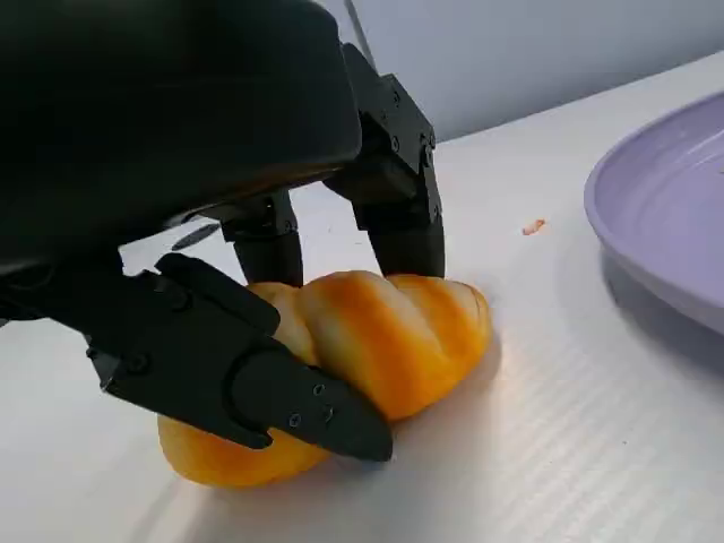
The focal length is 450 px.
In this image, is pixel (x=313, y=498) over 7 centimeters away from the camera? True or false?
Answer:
True.
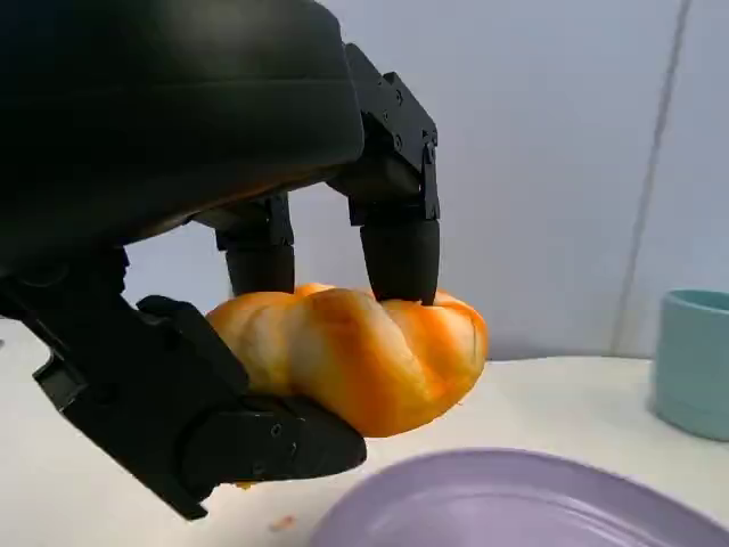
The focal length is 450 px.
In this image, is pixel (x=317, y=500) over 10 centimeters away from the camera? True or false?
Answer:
True.
